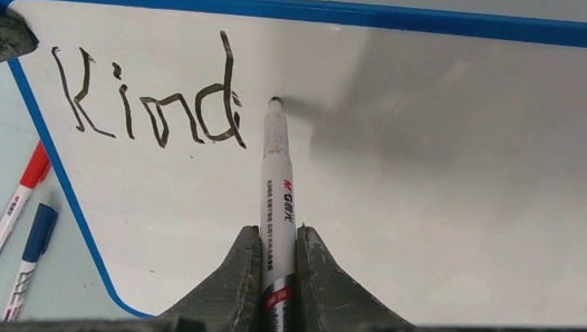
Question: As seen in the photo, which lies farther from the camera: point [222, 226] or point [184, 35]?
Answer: Point [222, 226] is farther.

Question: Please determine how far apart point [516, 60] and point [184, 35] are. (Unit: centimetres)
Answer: About 10.9 cm, straight-line.

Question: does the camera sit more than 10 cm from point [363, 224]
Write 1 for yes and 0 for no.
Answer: 1

